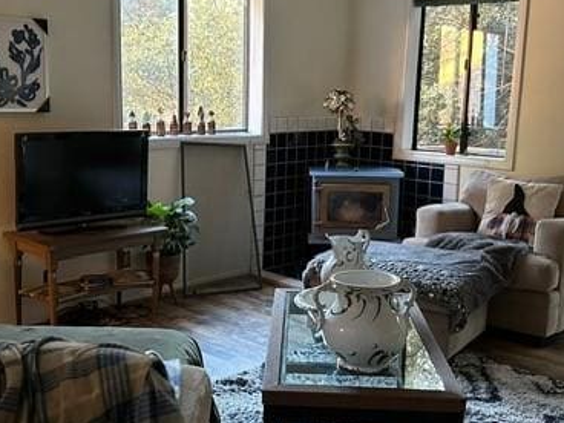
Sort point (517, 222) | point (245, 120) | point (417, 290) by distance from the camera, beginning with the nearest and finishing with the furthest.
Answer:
point (417, 290) < point (517, 222) < point (245, 120)

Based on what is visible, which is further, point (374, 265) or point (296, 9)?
point (296, 9)

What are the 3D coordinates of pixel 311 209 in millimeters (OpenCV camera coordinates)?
(219, -17, 4988)

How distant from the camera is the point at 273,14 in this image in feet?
16.3

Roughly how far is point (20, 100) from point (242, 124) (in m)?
1.78

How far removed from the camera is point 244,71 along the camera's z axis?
4953 mm

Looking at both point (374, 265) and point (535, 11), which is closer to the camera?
point (374, 265)

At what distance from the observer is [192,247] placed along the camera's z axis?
15.1ft

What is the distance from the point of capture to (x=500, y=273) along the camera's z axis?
12.0 feet

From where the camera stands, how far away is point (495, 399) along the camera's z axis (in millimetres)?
3072

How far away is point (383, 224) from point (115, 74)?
2.15 metres

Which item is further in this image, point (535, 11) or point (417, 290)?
point (535, 11)

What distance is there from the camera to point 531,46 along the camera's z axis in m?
4.62

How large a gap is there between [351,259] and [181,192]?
216 centimetres

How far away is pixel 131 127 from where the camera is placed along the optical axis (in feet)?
14.0

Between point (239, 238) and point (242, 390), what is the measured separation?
6.44 ft

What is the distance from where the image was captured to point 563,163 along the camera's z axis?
14.9ft

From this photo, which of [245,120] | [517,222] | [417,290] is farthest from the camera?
[245,120]

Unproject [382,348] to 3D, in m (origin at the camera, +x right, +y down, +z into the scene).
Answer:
(0.31, 0.42, 2.10)

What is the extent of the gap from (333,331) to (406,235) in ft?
11.1

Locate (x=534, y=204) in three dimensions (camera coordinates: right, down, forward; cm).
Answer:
(155, -4, 418)

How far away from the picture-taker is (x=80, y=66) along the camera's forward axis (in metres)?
3.88

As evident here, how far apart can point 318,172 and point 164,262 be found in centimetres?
138
